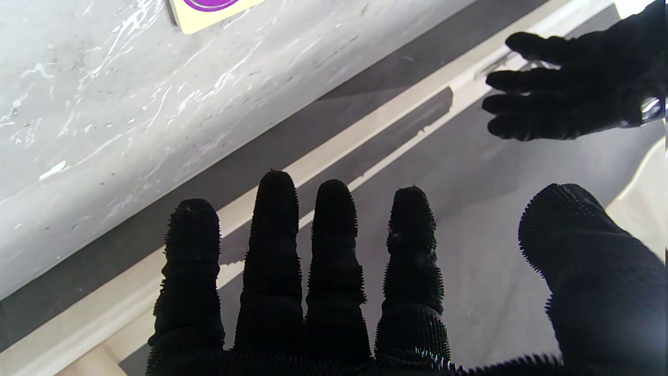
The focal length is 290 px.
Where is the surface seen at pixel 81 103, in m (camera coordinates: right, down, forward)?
(-0.144, -0.051, 0.163)

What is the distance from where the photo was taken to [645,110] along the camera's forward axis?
0.628ft

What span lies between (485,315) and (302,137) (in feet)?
1.801

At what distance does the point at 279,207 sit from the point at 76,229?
34.6cm

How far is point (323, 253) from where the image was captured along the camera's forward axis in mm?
109

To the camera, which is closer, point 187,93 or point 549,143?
point 187,93

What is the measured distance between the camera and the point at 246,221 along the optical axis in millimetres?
468

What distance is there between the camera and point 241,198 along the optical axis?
1.540ft

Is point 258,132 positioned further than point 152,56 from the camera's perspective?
Yes

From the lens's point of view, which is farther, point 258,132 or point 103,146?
point 258,132

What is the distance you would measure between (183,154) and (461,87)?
57.9 cm

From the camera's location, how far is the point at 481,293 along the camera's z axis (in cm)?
62.5

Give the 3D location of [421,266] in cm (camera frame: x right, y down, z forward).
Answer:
(3.5, 2.8, 10.7)

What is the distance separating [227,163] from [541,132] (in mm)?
413

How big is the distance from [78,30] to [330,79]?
1.235 feet

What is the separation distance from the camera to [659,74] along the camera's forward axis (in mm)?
184

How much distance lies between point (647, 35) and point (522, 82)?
79mm

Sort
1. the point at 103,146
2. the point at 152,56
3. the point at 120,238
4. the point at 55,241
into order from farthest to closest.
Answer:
1. the point at 120,238
2. the point at 55,241
3. the point at 103,146
4. the point at 152,56

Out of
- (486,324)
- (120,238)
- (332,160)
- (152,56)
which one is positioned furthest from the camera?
(486,324)

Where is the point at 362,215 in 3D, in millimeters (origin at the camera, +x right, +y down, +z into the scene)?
(65, 48, 558)

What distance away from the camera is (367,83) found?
55.7cm

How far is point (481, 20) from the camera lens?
2.120 ft

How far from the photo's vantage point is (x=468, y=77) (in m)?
0.636
